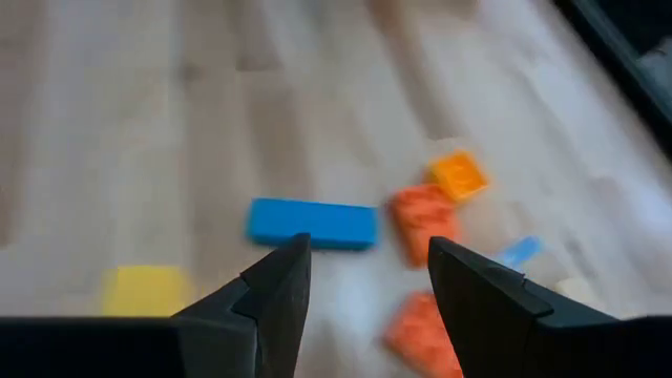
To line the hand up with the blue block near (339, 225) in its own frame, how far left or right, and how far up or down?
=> 1.1 centimetres to the left, 3.4 centimetres down
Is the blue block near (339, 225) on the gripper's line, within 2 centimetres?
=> nope
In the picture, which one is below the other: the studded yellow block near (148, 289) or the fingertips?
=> the studded yellow block near (148, 289)
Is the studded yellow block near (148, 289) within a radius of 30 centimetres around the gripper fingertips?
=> yep
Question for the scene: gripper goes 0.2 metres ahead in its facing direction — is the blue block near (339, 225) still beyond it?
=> nope
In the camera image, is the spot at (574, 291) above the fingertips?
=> nope
